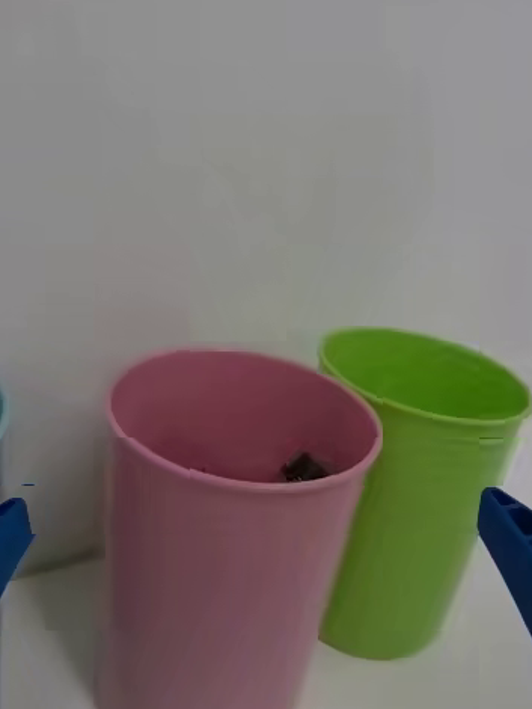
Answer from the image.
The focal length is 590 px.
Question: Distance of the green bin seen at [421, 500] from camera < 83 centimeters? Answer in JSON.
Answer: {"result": true}

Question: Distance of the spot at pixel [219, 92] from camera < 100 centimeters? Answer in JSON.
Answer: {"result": true}

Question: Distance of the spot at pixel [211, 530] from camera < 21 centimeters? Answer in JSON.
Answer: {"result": false}

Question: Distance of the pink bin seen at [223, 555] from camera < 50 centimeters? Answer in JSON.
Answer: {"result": true}

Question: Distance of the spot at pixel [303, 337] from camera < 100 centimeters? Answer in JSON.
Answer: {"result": true}

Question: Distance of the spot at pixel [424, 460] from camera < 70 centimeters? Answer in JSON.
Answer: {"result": true}

